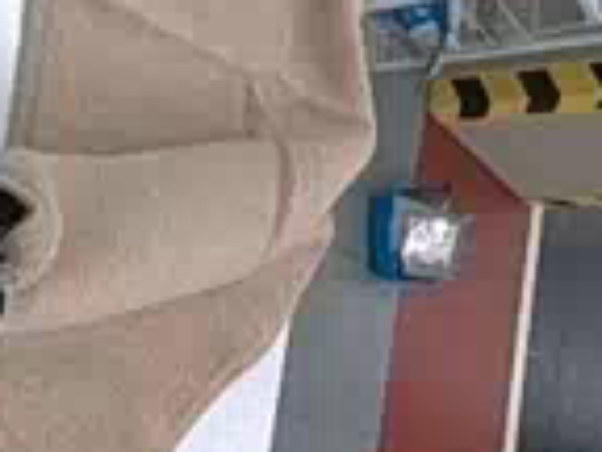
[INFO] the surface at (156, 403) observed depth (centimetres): 44.0
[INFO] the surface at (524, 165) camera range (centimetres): 272.8
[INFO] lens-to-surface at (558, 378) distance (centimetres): 338.8
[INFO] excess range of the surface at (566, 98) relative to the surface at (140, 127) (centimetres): 183.7
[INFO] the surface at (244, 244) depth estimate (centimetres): 40.5
